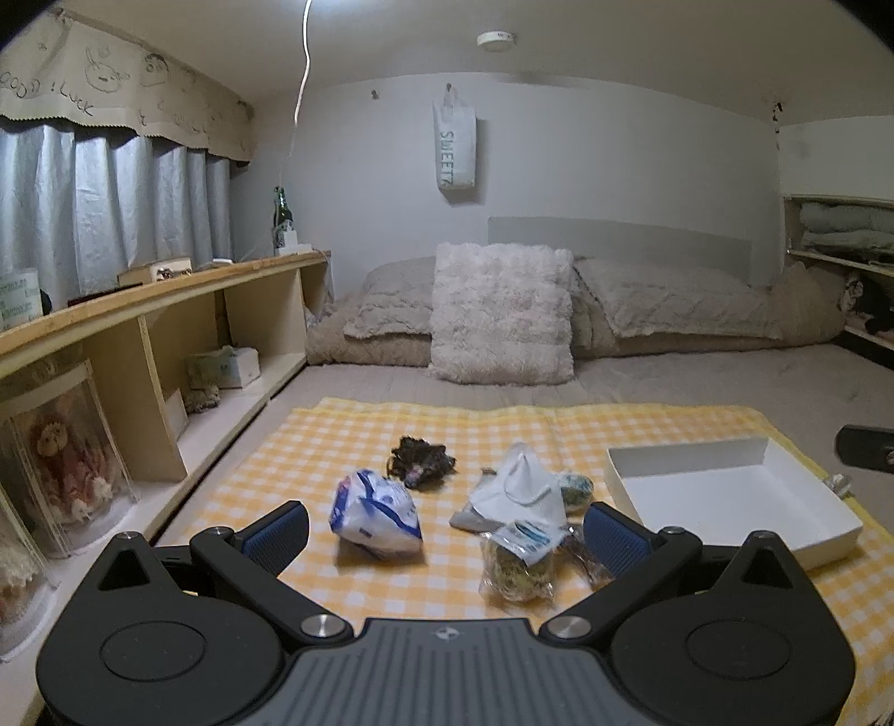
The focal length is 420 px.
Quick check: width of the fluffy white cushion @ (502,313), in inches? 13.7in
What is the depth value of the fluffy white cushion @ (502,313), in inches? 38.1in
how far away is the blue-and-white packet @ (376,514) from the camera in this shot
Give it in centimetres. 42.1cm
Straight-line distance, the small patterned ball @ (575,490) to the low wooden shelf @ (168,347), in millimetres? 891mm
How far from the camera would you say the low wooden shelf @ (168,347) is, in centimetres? 80.2cm
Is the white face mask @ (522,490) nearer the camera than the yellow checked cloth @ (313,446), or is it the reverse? The white face mask
